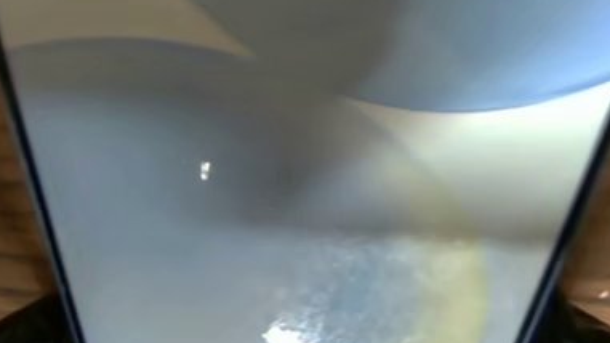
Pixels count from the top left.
how much sideways and how much vertical for the gripper to target the phone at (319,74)
Answer:
About 2 mm to the right and 51 mm up.
